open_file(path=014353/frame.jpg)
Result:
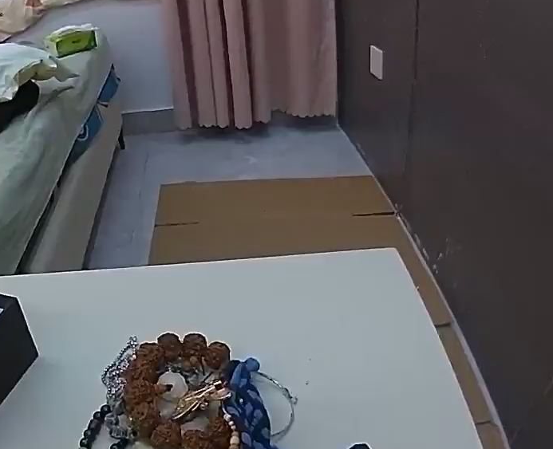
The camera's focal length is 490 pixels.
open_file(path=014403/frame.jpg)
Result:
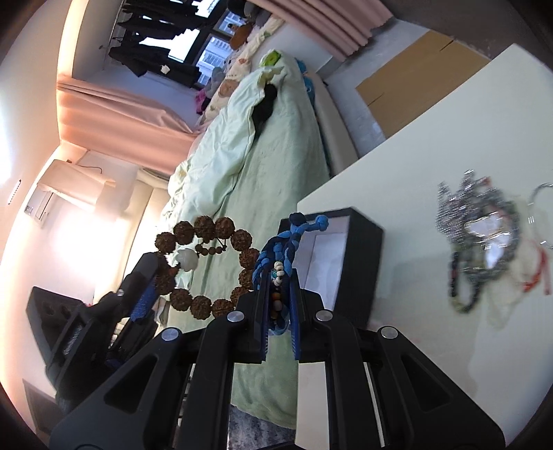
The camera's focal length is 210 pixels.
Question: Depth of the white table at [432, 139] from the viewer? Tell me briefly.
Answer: Depth: 17 centimeters.

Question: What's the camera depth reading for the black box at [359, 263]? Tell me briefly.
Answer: Approximately 17 centimeters.

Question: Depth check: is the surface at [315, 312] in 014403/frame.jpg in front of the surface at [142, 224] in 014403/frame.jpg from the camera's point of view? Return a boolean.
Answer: True

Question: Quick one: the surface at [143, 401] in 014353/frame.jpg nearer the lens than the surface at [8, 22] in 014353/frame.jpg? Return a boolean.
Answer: True

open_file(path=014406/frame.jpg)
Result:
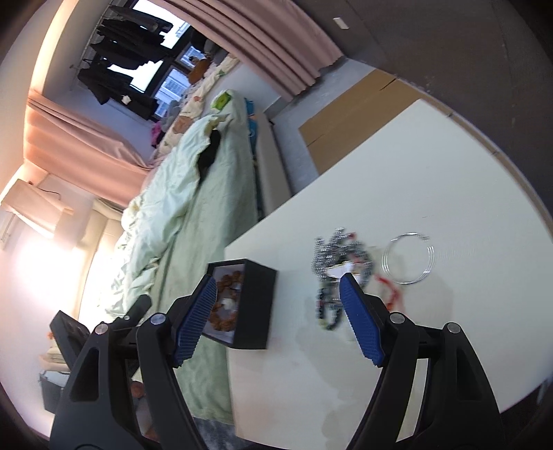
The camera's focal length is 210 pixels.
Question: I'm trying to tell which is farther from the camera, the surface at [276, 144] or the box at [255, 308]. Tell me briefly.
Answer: The surface at [276, 144] sits farther back.

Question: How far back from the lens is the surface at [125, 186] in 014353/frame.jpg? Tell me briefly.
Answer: 155 centimeters, roughly.

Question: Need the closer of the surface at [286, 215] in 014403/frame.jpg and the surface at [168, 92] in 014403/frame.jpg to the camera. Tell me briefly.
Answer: The surface at [286, 215] in 014403/frame.jpg, by the look of it.

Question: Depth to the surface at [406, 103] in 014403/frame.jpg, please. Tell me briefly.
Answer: 71 centimeters, roughly.

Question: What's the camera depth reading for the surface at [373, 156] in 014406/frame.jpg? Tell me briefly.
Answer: The camera is 26 centimeters from the surface at [373, 156] in 014406/frame.jpg.

